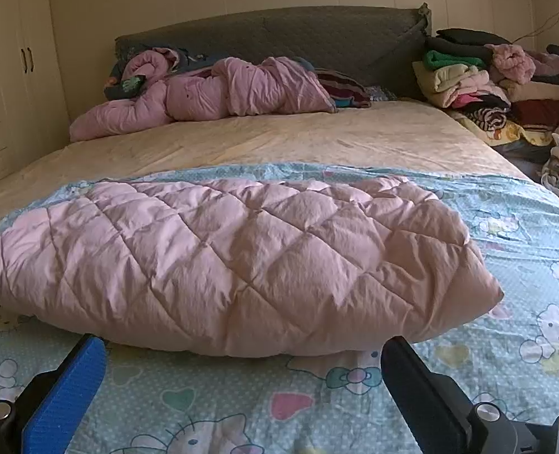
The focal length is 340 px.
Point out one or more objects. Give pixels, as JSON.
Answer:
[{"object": "light-blue cartoon-print sheet", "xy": [553, 353]}]

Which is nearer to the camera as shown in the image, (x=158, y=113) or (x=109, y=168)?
(x=109, y=168)

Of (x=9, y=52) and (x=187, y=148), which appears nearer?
(x=187, y=148)

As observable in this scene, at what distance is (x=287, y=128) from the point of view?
4.044 feet

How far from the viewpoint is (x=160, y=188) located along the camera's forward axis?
459 mm

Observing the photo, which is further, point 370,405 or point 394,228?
point 394,228

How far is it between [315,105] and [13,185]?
4.309ft

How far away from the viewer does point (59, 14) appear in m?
2.118

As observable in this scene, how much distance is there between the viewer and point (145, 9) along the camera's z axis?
2.105m

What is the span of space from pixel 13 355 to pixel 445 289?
45.9cm

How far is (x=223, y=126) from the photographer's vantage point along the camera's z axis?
1.401 m

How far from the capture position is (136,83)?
161.1 centimetres

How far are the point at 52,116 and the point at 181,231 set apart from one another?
2.949m

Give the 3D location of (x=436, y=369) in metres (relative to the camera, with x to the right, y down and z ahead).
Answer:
(0.150, 0.129, 0.276)

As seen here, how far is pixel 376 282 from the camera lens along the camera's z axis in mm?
267

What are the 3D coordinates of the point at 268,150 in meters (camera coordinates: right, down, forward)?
(-0.030, -0.219, 0.965)

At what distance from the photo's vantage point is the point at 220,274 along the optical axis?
29.1 cm

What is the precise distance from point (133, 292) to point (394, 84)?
6.898ft
